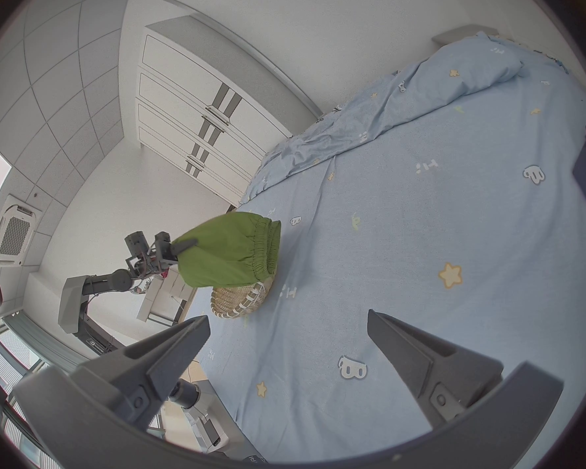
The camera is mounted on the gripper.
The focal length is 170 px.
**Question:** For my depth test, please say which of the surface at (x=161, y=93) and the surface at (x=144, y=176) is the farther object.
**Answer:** the surface at (x=144, y=176)

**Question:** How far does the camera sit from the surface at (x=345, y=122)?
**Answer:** 56.4 centimetres

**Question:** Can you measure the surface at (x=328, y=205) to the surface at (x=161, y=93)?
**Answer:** 177.6 centimetres

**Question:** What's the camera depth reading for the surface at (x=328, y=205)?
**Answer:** 48.6 centimetres

